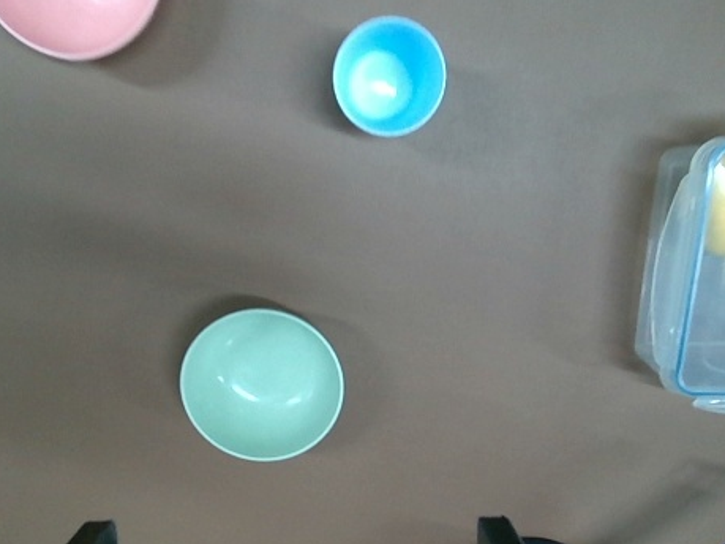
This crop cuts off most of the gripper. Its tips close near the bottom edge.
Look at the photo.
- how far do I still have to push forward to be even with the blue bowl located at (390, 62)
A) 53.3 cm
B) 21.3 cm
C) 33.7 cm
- C
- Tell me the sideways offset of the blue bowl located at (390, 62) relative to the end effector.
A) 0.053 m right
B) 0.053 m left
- A
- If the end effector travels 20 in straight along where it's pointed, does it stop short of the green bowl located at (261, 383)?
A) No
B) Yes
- A
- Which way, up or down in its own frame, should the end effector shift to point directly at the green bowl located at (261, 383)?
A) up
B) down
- B
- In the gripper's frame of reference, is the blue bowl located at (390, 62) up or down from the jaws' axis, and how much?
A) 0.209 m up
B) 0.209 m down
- A
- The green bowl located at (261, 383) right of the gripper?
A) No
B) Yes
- A
